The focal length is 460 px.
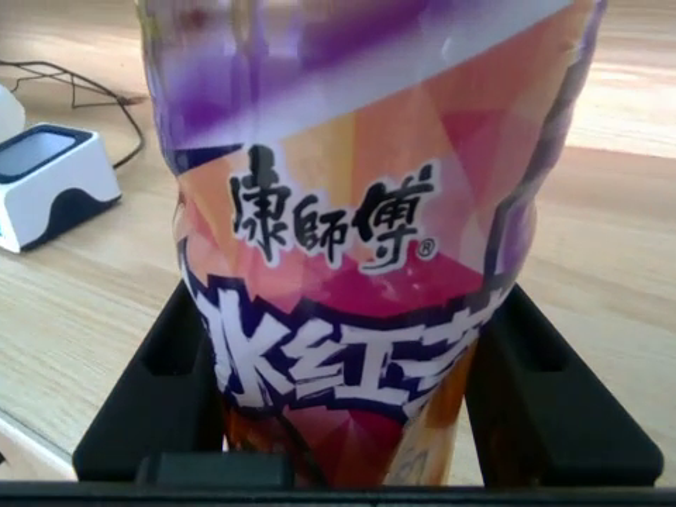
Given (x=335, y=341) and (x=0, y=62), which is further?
(x=0, y=62)

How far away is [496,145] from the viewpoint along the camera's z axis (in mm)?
61

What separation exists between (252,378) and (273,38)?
0.052 metres

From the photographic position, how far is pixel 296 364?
0.239 feet

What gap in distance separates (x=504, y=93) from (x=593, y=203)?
0.395 metres

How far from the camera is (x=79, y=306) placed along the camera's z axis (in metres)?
0.312

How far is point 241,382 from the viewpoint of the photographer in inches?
3.08

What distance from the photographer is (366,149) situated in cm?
5.7

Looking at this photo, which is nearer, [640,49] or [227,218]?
[227,218]

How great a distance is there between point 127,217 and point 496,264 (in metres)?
0.402

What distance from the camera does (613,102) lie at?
17.69 inches

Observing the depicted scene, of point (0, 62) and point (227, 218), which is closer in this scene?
point (227, 218)

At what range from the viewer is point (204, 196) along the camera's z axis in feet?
0.211

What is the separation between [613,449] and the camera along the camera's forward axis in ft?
0.226

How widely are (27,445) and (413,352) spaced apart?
0.239 meters

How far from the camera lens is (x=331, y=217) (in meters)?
0.061

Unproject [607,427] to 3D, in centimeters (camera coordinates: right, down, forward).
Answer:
(4.0, 2.6, 7.2)

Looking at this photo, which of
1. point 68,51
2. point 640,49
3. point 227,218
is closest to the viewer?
point 227,218

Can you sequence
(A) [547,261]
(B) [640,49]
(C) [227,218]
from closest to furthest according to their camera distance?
(C) [227,218] < (A) [547,261] < (B) [640,49]

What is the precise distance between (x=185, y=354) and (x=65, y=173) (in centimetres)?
35.4

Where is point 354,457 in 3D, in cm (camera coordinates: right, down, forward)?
(0.3, 3.7, 8.4)

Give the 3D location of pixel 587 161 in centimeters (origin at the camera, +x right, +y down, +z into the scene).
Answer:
(24.0, -8.9, 46.6)
